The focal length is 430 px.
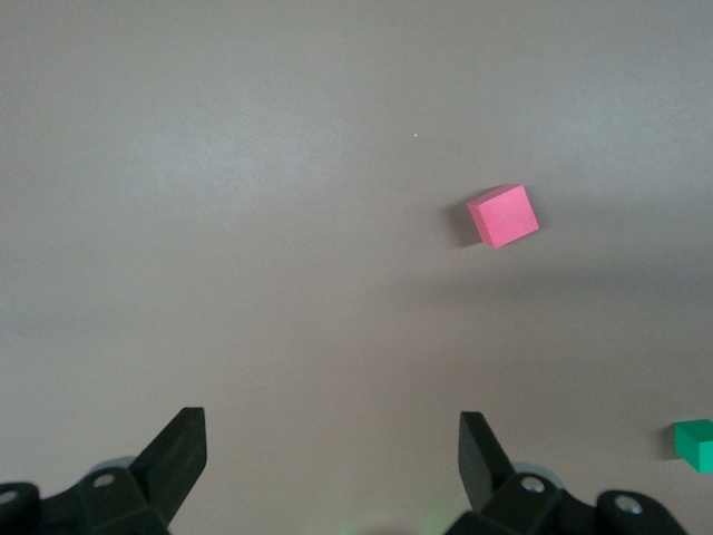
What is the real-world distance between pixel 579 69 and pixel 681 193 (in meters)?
0.22

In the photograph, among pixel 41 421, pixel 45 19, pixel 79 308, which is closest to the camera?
pixel 45 19

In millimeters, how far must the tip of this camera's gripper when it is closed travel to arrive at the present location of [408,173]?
465

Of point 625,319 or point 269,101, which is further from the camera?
point 625,319

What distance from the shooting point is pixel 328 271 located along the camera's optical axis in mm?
611

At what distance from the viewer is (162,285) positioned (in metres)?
0.62

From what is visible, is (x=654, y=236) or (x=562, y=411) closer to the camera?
(x=654, y=236)

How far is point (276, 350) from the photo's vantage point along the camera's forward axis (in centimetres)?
63.8

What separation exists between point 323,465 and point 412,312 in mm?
284

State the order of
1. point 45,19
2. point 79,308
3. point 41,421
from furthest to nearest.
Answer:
point 41,421
point 79,308
point 45,19

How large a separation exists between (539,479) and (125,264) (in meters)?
0.64

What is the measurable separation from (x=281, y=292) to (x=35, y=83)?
1.401ft

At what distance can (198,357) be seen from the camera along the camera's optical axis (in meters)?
0.64

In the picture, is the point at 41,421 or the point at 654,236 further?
the point at 41,421

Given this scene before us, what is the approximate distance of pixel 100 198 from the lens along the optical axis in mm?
598

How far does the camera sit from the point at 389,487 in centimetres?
68.0

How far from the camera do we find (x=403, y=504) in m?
0.69

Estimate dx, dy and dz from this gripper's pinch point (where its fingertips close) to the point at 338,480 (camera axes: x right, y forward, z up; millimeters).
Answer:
(-24, 516, -268)

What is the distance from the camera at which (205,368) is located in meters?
0.65

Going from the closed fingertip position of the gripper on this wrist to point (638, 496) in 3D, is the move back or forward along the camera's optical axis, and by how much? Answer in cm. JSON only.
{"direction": "back", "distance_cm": 6.5}

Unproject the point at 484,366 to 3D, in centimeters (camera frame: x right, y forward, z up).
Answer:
(18.2, 63.3, -13.8)

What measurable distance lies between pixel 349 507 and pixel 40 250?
60.8 cm

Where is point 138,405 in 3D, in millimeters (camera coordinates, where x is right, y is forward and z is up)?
(-342, 663, -206)

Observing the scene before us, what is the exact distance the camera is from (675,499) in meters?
0.67

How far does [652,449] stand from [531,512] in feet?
2.39

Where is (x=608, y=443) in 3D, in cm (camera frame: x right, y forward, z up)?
(38.1, 65.4, -26.1)

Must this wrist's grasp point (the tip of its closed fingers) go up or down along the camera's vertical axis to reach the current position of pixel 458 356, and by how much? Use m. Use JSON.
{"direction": "down", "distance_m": 0.060}
